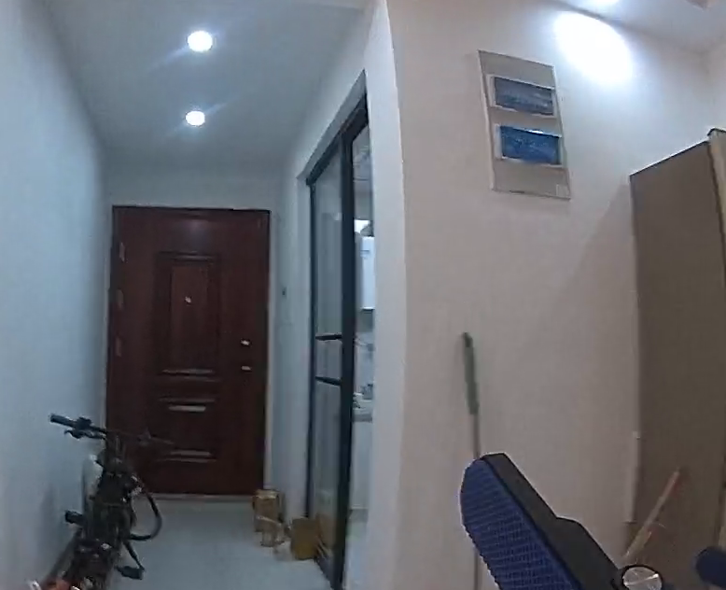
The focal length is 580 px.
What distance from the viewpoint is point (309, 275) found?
341.4 centimetres

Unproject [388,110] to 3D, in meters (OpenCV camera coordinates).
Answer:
(0.102, -0.603, 1.837)

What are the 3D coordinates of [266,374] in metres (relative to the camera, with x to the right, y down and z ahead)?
(-0.714, 0.598, 4.226)

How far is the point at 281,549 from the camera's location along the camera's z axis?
3.034 m

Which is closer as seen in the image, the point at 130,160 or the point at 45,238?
the point at 45,238

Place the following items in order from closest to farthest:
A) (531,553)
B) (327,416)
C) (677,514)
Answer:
(531,553), (677,514), (327,416)

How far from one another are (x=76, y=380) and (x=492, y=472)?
3.214m

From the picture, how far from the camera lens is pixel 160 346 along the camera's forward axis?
13.175 feet

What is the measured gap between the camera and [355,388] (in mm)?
2627

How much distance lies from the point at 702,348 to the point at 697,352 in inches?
0.93

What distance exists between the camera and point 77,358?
291.4cm

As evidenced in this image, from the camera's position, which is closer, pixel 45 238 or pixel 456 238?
pixel 456 238

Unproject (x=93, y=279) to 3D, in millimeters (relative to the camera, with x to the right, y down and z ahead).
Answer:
(-1702, -99, 3365)

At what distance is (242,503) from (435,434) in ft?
9.042

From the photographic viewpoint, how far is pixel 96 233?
3.410m

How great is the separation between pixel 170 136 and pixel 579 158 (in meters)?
2.549

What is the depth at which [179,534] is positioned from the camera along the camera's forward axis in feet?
10.259

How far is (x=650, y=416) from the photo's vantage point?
1.850 m

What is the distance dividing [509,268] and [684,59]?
1.566m

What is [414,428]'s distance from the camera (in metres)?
1.645

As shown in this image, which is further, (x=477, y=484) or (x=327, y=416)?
(x=327, y=416)

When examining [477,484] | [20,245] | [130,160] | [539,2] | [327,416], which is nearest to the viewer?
[477,484]

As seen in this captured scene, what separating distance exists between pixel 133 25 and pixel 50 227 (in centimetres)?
96.6
